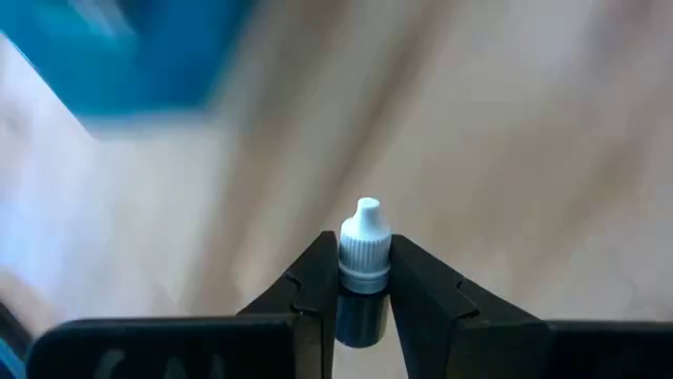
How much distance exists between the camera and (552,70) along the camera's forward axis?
0.138 m

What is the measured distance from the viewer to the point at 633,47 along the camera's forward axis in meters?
0.126

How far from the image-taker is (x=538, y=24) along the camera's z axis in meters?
0.137

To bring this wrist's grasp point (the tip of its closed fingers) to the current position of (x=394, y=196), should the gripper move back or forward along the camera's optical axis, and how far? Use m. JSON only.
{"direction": "forward", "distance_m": 0.062}

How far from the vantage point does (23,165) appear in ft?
1.014

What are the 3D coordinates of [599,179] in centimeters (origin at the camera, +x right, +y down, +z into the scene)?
(10.5, -0.5, 13.6)

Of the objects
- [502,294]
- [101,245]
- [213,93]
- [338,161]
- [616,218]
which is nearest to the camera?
[616,218]

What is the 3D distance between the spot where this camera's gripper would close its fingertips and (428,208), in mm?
66

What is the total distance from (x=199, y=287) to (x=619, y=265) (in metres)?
0.237

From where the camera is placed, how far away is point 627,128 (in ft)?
0.428

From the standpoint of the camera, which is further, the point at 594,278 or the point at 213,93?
the point at 213,93

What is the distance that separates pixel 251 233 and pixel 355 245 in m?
0.138

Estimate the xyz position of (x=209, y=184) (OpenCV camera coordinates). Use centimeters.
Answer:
(-8.4, -0.5, 22.1)

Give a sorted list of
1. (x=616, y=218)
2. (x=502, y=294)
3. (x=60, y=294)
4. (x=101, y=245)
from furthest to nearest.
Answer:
(x=60, y=294)
(x=101, y=245)
(x=502, y=294)
(x=616, y=218)

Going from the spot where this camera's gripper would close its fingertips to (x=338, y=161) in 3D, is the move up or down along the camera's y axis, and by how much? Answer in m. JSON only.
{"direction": "up", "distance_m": 0.036}

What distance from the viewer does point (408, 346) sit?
0.081m

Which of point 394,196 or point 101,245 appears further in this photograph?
point 101,245

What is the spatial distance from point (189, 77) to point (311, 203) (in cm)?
10.6

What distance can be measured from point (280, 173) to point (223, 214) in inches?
2.06

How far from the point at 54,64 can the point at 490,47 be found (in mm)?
217

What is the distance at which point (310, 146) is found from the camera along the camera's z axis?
18.7cm

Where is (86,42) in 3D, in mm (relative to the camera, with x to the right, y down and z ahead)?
(-136, -81, 182)

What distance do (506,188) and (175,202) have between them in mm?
207

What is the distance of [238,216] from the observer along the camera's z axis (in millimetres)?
215

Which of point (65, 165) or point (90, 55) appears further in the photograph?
point (65, 165)

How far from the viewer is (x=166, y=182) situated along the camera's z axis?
9.32 inches

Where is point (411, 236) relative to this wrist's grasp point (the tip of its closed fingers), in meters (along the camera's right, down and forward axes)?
(0.026, 0.003, 0.061)
